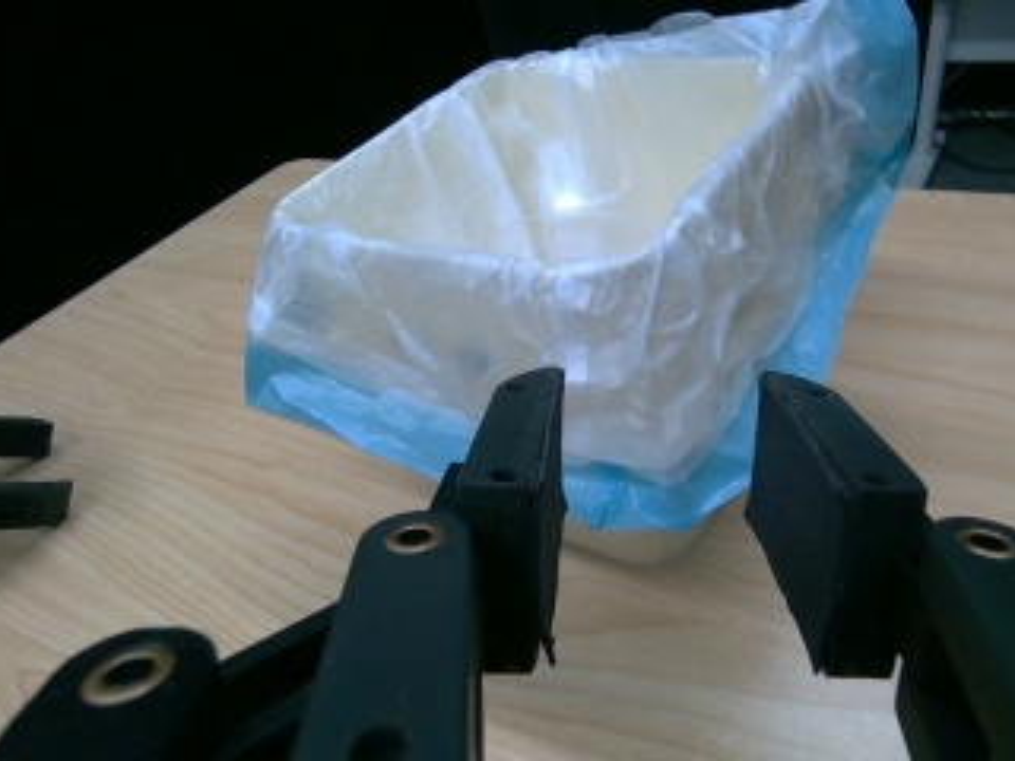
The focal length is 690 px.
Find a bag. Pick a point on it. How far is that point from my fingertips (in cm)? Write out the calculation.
Where the fingertips would meet: pixel (656, 420), depth ≈ 11.2 cm
Bag: pixel (604, 220), depth ≈ 32.2 cm
Forward = object depth - fingertip depth = 32.2 - 11.2 = 21.0 cm
Right of the fingertips ≈ -0.7 cm
Down from the fingertips ≈ -8.1 cm
Distance = √(forward² + right² + down²) = √(21.0² + (-0.7)² + (-8.1)²) = 22.5 cm
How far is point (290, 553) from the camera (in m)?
0.315
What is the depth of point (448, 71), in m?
1.496
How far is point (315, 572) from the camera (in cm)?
30.3
